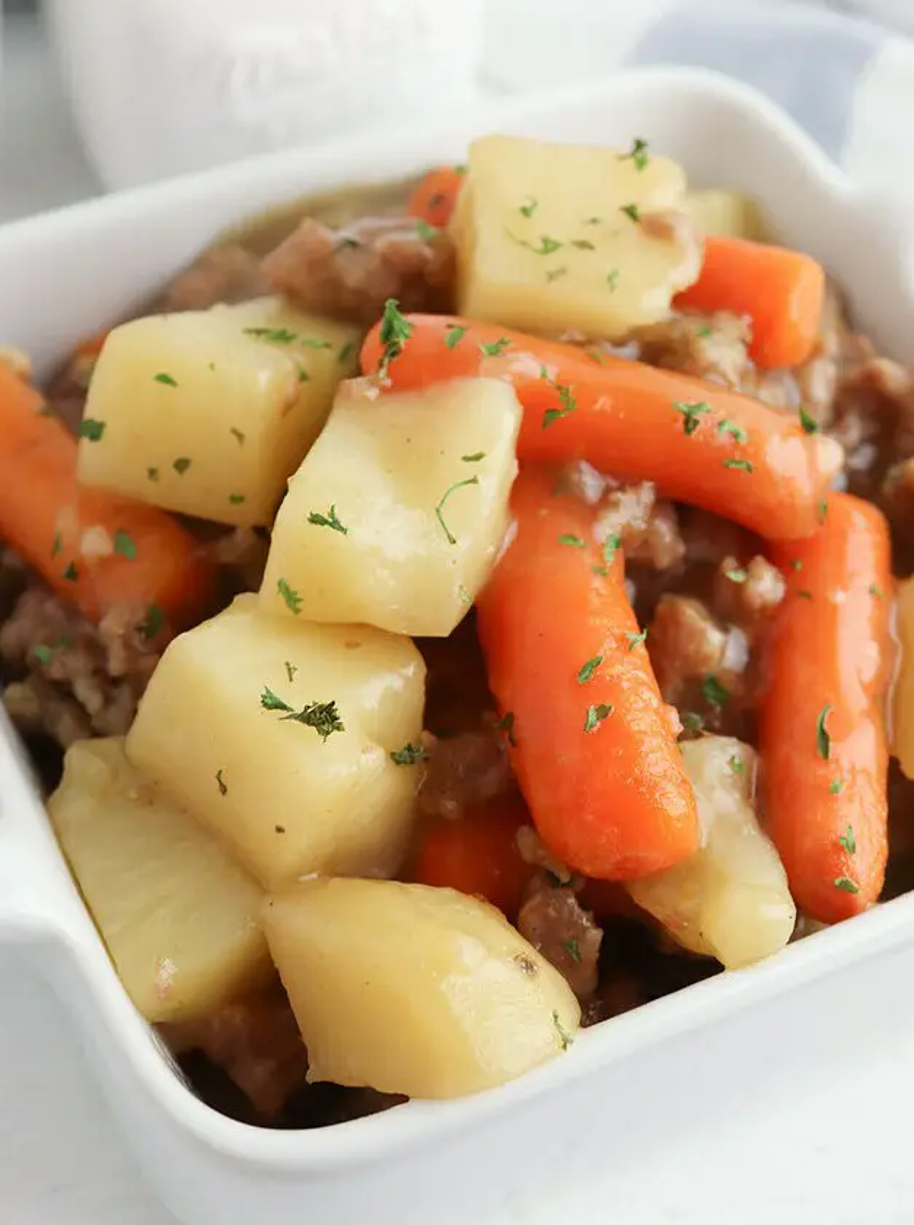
Query: Which object lies further away from the lens, the chopped parsley flake @ (306, 713) or the browned beef @ (362, 267)?
Result: browned beef
Query: Compare the diced potato @ (416, 989) with the point at (248, 80): which one is closer to the camera?
Result: diced potato @ (416, 989)
Query: Camera-to-carrot slice @ (633, 420) range? I need it in cm.
Result: 25.1
Query: Guess how far the point at (108, 872) is from the lens. I need it in cm.
Result: 23.2
Query: How far is the point at (526, 550) from where the picture was taken? I need it in cm.
Result: 24.4
Query: Estimate the camera's range to the point at (913, 299). I need it in cm.
Result: 28.9
